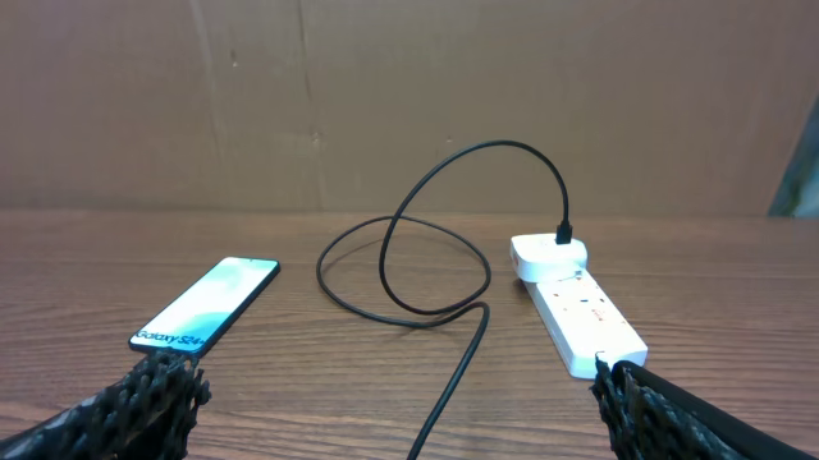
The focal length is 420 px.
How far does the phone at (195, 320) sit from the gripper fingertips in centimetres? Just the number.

36.6

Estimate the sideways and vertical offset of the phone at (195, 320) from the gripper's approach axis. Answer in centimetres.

left: 20.3, down: 17.3

